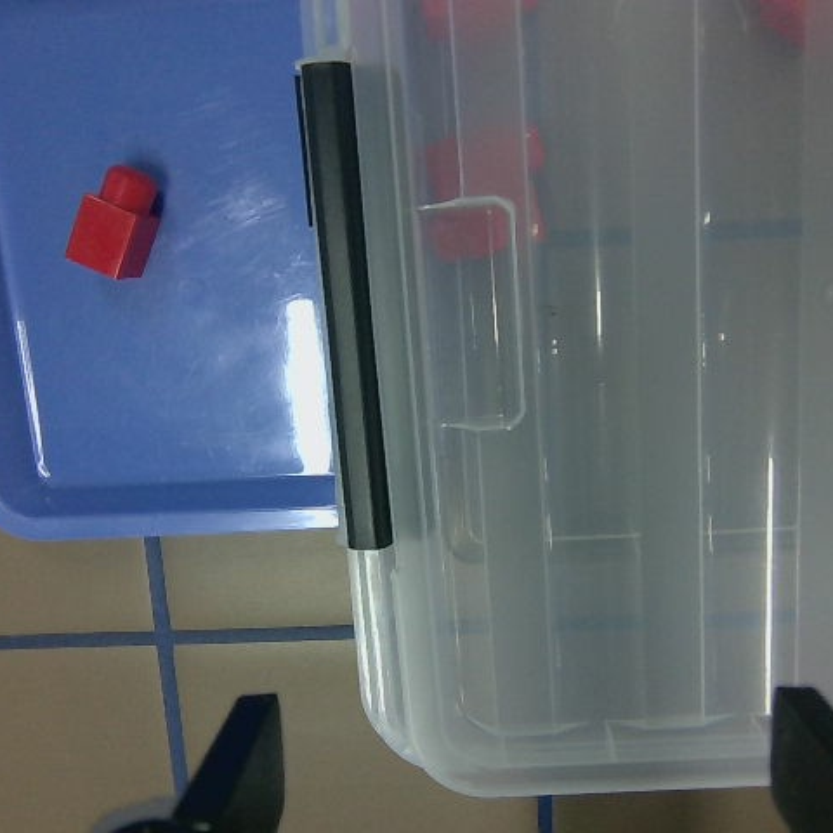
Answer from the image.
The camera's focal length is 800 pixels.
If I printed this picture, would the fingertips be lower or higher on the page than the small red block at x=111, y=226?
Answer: In the picture, the fingertips appear lower than the small red block at x=111, y=226.
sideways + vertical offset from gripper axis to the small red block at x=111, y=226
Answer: The alignment correction needed for the small red block at x=111, y=226 in the tool frame is 20.1 cm left and 13.2 cm up.
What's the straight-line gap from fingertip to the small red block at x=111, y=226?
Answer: Around 37.7 cm to the small red block at x=111, y=226.
